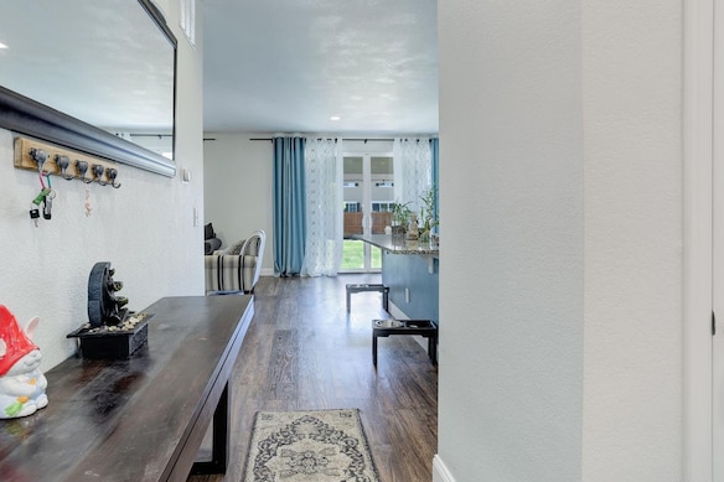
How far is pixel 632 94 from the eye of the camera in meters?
0.87

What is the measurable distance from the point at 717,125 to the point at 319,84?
4.39 metres

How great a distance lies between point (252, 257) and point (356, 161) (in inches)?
135

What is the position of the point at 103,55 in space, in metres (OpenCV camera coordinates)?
(-0.83, -0.60, 1.37)

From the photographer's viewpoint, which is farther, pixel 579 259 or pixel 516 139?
pixel 516 139

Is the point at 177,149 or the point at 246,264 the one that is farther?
the point at 246,264

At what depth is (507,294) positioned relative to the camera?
1171 mm

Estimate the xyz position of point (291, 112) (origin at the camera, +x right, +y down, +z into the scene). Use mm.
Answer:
(-986, -1810, 6028)

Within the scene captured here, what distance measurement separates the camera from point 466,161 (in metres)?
1.42

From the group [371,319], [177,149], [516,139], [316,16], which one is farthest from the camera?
[371,319]

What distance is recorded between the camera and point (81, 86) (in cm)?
122

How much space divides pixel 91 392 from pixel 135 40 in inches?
51.3

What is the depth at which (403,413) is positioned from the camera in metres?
2.37

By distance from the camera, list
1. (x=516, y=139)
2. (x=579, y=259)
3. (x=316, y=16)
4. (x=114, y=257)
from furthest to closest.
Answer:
(x=316, y=16), (x=114, y=257), (x=516, y=139), (x=579, y=259)

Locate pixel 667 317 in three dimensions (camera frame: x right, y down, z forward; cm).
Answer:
(63, 16, 91)

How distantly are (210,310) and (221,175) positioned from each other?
249 inches

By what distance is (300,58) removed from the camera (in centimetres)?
403

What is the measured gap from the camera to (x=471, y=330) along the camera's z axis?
1.41 m

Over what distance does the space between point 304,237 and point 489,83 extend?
649 centimetres

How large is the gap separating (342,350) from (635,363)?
8.98 feet

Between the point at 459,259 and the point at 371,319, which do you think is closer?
the point at 459,259

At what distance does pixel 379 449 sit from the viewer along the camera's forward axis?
199 centimetres

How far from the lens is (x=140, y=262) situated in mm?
1715
